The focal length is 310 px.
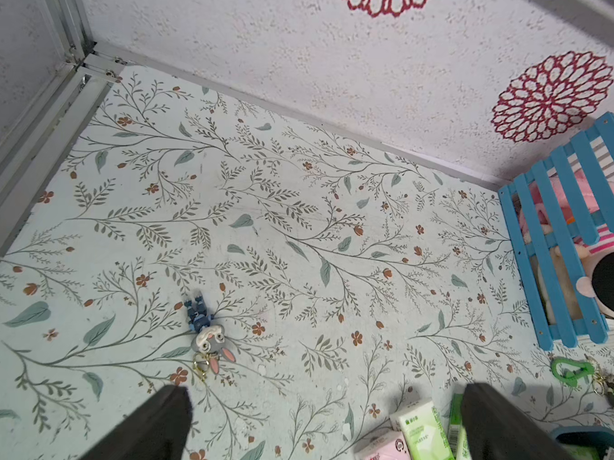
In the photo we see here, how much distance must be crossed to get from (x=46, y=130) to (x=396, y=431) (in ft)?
1.841

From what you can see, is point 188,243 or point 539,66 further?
point 539,66

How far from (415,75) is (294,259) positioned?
341 millimetres

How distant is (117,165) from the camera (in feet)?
1.350

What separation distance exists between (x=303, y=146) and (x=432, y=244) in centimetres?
26.7

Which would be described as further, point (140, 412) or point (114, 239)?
point (114, 239)

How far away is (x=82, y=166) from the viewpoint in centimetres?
39.9

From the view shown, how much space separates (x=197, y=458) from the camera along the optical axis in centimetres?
30.2

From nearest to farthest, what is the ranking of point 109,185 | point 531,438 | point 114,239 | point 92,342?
point 531,438 → point 92,342 → point 114,239 → point 109,185

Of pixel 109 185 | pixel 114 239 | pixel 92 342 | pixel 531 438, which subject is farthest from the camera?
pixel 109 185

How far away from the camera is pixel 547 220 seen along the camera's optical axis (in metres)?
0.517

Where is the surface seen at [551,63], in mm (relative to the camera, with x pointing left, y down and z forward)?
(-377, -239, 432)

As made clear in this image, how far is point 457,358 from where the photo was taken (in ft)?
1.389

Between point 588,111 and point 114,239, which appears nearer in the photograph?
point 114,239

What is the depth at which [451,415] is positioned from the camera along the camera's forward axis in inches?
15.16

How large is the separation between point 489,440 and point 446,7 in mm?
485

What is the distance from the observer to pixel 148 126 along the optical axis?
44.8 centimetres

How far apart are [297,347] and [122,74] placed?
0.445 m

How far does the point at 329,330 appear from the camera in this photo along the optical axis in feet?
1.285

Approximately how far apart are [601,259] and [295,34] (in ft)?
1.836

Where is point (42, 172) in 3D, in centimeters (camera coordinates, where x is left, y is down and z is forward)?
(30.9, -6.4, 38.9)

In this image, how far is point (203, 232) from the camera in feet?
1.322

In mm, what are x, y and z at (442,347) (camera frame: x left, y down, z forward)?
(-197, 159, 425)
